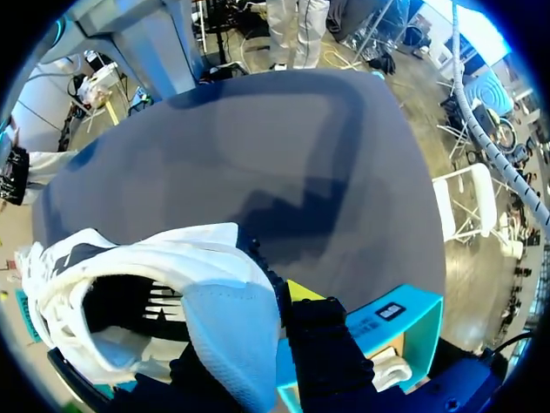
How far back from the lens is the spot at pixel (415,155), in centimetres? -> 42.1 cm
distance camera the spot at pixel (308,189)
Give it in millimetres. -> 372 mm
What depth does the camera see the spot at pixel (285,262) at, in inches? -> 13.7 in
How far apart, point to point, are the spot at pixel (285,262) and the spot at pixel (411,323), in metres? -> 0.287 m
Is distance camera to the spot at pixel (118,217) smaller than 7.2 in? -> no
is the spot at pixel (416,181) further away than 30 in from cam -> no
